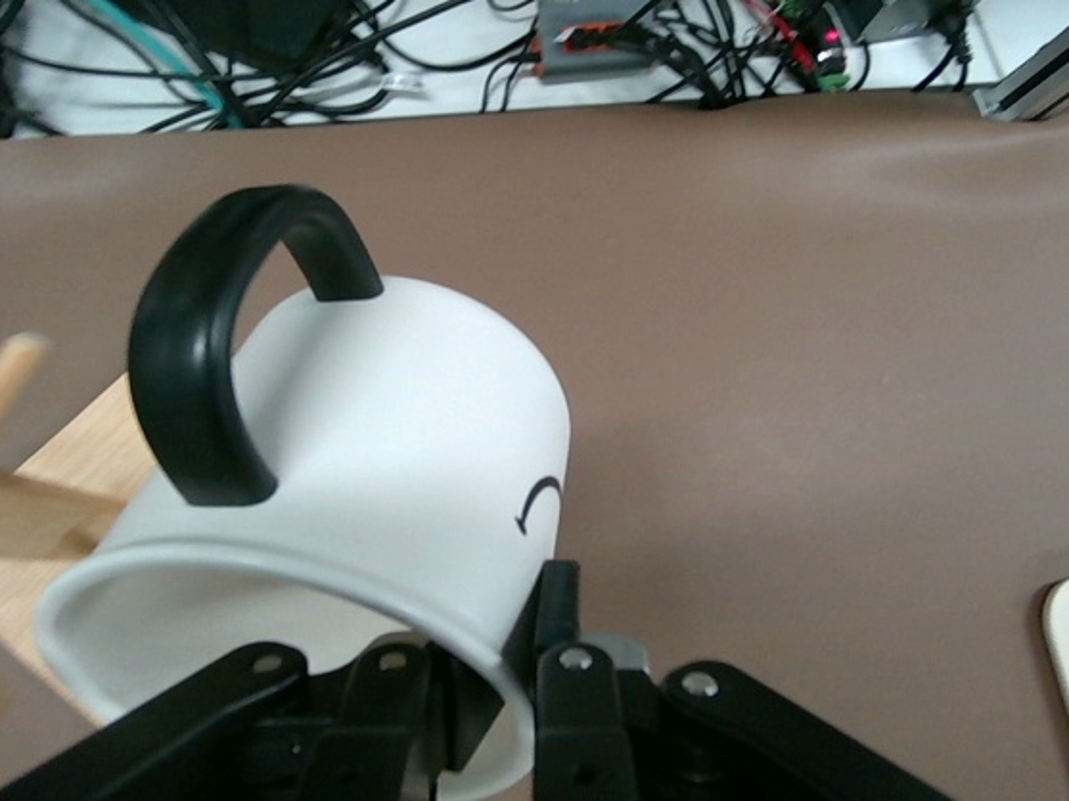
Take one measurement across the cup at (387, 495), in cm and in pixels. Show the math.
Actual size: about 7.8 cm
Edges: (149, 439), (555, 536)
Apparent size = sqrt((555 - 149)^2 + (536 - 439)^2) = 417 px
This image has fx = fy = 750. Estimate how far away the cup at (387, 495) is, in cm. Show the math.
Depth = focal length * actual size / apparent size = 750 * 7.8 / 417 = 14.0 cm
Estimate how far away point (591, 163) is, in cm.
56.0
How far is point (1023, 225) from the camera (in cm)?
63.0
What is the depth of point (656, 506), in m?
0.496
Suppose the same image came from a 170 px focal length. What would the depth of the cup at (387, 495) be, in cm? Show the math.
Depth = focal length * actual size / apparent size = 170 * 7.8 / 417 = 3.2 cm
